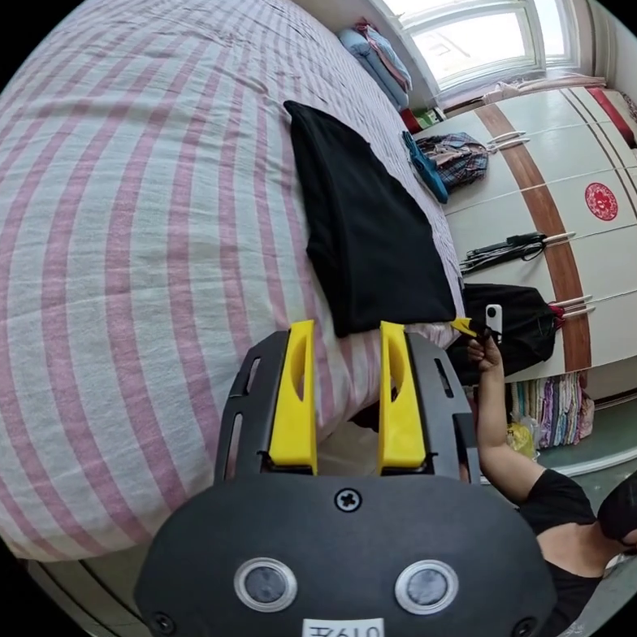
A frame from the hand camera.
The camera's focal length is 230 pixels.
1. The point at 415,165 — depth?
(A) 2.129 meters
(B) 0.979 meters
B
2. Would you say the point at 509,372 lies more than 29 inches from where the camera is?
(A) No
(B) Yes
B
